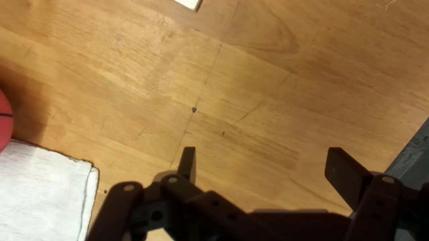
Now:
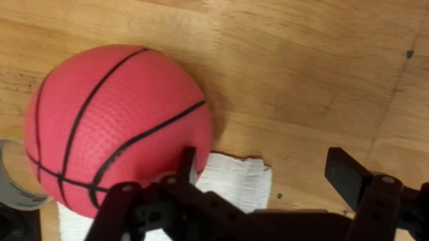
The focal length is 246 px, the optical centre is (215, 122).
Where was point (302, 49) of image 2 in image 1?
[121, 89]
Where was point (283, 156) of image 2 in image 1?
[108, 163]
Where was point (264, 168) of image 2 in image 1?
[92, 169]
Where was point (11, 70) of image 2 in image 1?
out of view
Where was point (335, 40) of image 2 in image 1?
[144, 89]
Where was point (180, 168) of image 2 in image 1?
on the gripper
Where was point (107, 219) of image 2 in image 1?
on the gripper
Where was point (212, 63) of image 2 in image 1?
[54, 84]
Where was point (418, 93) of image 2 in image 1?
[199, 137]
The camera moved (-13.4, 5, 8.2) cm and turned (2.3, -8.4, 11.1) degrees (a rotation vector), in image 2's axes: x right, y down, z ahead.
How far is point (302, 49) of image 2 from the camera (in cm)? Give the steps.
Same point in image 1: (121, 89)
Lens distortion: small
Corrected for the turn = (121, 89) rotated by (-2.3, 8.4, -11.1) degrees = (157, 115)
Shift in x = 157 − 302 = -145 px
Pixels from centre = 157 − 215 = -58 px
Depth = (focal length × move right − pixels from centre × move ahead) ÷ shift = (246 × (-13.4) − (-58) × 8.2) ÷ (-145) = (-3296.4 − (-475.6)) ÷ (-145) = -2820.8 ÷ (-145) = 19.5 cm
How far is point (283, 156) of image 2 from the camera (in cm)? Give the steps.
Same point in image 1: (108, 163)
Lens distortion: small
Corrected for the turn = (108, 163) rotated by (-2.3, 8.4, -11.1) degrees = (158, 187)
Shift in x = 158 − 283 = -125 px
Pixels from centre = 158 − 215 = -57 px
Depth = (focal length × move right − pixels from centre × move ahead) ÷ shift = (246 × (-13.4) − (-57) × 8.2) ÷ (-125) = (-3296.4 − (-467.4)) ÷ (-125) = -2829 ÷ (-125) = 22.6 cm
